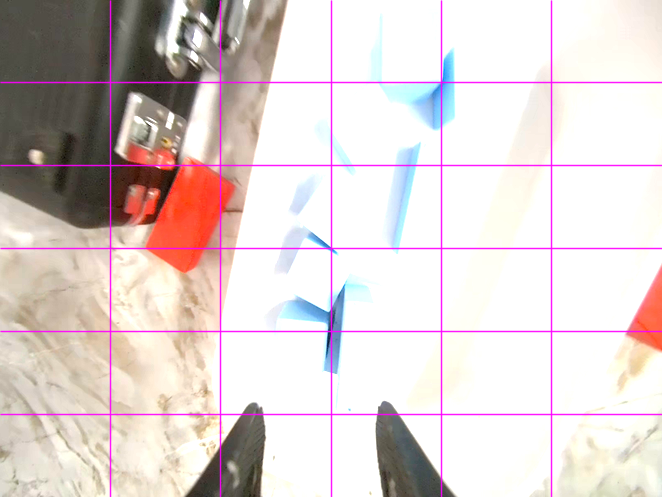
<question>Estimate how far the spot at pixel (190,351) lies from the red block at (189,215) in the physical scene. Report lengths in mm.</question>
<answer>95</answer>
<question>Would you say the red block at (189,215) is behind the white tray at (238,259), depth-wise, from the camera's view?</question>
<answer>yes</answer>
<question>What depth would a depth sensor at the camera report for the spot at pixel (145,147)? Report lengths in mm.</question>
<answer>128</answer>
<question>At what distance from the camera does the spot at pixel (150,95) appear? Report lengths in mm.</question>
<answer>124</answer>
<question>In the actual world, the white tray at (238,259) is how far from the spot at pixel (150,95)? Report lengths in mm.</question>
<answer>80</answer>
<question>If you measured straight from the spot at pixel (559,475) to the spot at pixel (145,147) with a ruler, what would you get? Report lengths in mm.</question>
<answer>333</answer>
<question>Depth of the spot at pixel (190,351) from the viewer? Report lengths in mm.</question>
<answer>197</answer>
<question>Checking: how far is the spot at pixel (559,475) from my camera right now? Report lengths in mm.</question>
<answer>206</answer>
